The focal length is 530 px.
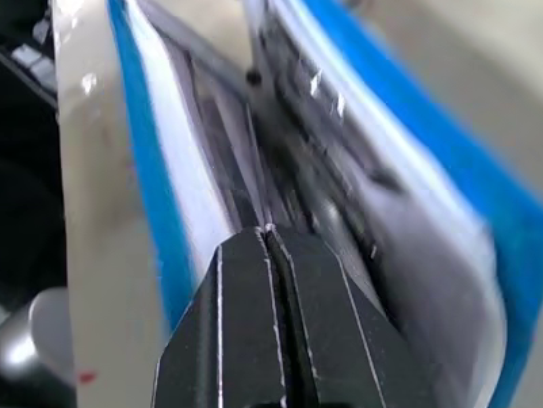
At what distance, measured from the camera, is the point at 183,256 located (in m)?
0.102

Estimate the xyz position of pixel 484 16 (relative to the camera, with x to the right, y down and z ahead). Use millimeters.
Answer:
(83, -74, 219)

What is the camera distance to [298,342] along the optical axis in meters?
0.064

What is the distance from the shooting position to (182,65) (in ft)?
0.453

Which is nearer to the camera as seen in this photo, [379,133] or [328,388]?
[328,388]

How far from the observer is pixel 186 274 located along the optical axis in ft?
0.327

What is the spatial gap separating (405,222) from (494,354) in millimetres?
30

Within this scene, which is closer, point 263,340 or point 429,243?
point 263,340

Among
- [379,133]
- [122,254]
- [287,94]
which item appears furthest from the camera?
[122,254]

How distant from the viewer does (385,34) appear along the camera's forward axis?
236mm

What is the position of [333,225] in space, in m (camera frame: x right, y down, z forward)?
(0.016, 0.006, 0.145)

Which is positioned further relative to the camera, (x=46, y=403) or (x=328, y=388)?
(x=46, y=403)

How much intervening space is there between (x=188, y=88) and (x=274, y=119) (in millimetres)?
60

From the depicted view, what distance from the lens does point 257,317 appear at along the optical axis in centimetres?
6.5

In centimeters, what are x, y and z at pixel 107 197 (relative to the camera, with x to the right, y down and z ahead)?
(-7.8, -0.3, 24.5)

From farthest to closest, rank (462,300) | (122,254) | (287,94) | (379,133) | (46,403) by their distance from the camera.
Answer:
(46,403) → (122,254) → (287,94) → (379,133) → (462,300)

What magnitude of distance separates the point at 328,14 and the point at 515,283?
8.4cm

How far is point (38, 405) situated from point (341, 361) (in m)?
0.353

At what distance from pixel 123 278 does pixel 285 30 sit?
0.375 feet

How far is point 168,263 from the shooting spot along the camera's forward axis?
103mm

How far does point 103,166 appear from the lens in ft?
0.858

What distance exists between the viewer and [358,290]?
0.073m

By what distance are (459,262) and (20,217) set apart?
0.808 metres
